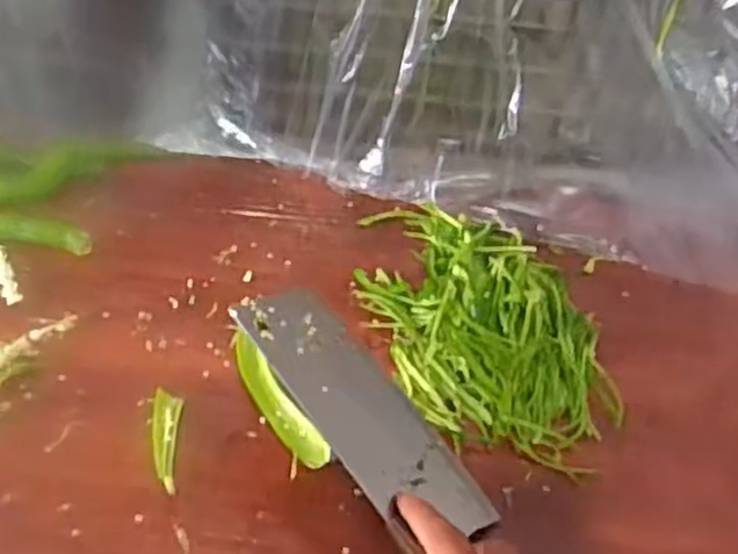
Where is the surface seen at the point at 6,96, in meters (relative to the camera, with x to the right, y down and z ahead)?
(-0.304, -0.151, 0.641)

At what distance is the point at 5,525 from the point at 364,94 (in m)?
0.408

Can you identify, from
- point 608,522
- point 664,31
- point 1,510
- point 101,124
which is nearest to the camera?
point 1,510

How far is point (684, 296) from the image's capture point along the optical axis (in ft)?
2.110

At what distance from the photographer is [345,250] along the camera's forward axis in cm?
64.1

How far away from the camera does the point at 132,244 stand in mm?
605

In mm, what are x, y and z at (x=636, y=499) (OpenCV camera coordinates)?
(158, 133, 524)

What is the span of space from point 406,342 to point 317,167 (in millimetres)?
186

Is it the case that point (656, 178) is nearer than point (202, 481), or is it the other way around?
point (202, 481)

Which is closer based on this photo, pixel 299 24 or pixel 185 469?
pixel 185 469

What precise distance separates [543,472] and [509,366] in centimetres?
6.9

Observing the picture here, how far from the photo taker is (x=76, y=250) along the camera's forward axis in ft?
1.897

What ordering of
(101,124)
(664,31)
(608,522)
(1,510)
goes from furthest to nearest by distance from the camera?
(101,124) → (664,31) → (608,522) → (1,510)

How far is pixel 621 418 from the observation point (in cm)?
55.7

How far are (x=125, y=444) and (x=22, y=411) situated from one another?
0.072 m

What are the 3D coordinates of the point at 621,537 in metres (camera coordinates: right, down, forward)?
(0.145, 0.152, 0.511)

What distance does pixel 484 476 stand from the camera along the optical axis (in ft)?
1.682

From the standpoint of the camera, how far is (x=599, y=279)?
653 mm

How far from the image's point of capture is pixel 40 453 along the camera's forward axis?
47.3 cm

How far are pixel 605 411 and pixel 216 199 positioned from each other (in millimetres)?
329

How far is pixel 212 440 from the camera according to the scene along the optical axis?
493 millimetres

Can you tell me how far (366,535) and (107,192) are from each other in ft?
1.125

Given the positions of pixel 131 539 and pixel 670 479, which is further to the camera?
pixel 670 479
